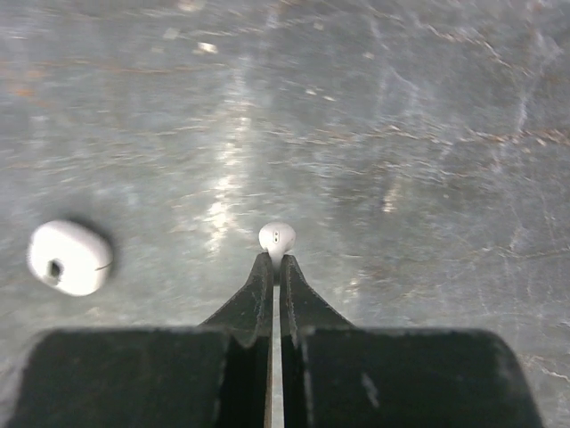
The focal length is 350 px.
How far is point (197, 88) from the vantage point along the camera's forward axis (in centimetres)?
20.3

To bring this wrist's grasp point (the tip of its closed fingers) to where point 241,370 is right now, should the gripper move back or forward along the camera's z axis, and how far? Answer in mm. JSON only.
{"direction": "back", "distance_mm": 106}

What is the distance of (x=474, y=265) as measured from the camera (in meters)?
0.196

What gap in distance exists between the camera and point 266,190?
0.210 meters

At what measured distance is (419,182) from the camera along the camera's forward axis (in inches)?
7.50

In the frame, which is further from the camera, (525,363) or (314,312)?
(525,363)

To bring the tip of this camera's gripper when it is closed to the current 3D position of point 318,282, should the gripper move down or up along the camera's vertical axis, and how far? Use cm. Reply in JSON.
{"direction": "down", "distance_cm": 2.2}

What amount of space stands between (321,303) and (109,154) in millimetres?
192

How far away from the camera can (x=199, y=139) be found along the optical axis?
211 millimetres

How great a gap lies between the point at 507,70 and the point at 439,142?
44 mm

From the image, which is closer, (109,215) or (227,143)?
(227,143)

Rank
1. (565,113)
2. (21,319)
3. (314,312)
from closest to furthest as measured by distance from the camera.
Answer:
(314,312) < (565,113) < (21,319)

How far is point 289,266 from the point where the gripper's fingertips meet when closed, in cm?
2.2

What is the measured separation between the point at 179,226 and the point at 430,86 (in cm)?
16.9

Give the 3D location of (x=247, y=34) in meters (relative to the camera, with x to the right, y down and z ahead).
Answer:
(-0.020, -0.098, 0.189)

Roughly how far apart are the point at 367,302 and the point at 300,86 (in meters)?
0.134

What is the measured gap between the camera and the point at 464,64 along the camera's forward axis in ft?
0.562

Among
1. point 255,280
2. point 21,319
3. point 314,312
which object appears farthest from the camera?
point 21,319

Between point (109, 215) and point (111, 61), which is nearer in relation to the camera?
point (111, 61)

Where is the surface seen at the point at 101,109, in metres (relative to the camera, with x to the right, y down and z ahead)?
(-0.115, -0.067, 0.219)

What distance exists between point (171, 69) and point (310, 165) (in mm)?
99

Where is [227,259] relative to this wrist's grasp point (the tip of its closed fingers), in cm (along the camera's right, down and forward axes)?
(-3.5, 0.9, 7.9)

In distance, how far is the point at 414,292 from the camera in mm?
207

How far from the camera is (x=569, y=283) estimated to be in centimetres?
18.8

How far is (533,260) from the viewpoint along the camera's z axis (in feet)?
0.618

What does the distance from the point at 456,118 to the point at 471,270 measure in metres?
0.085

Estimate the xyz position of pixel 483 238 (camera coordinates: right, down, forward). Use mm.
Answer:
(110, 13, 191)
